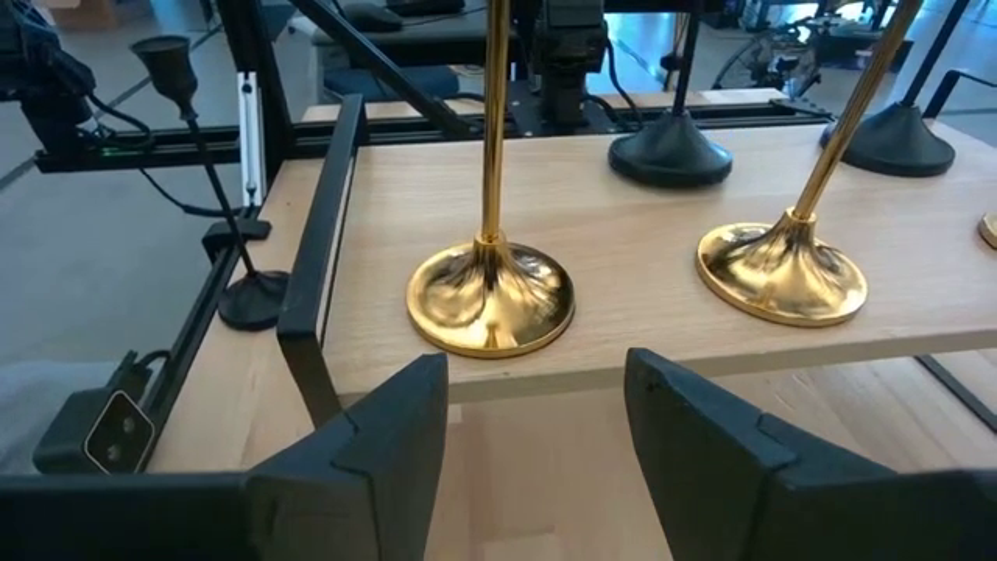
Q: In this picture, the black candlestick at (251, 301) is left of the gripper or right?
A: left
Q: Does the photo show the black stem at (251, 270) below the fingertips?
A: nope
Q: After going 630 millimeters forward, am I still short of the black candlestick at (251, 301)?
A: nope
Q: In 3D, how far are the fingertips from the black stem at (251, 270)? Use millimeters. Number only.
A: 383
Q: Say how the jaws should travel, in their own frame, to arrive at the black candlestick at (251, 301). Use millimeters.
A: left by 215, down by 106, forward by 295
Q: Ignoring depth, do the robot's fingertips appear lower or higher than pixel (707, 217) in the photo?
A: lower
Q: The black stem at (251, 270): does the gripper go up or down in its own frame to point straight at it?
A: down
